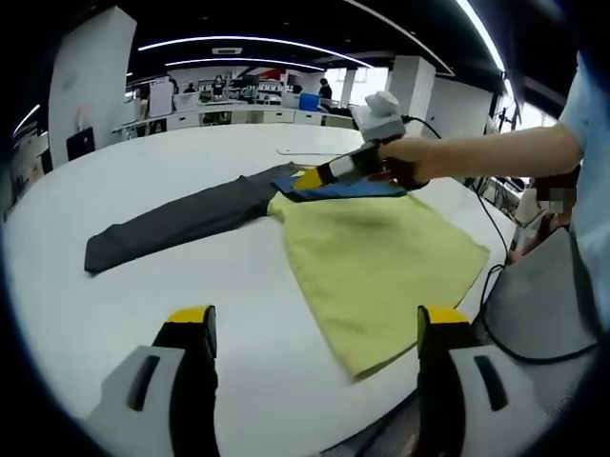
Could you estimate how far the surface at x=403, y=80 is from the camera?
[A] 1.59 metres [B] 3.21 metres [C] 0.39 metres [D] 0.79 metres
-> [B] 3.21 metres
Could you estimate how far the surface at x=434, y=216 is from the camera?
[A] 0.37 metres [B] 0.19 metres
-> [A] 0.37 metres
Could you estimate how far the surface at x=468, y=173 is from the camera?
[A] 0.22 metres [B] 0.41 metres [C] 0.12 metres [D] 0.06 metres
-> [A] 0.22 metres
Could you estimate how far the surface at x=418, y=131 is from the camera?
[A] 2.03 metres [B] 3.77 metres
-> [B] 3.77 metres
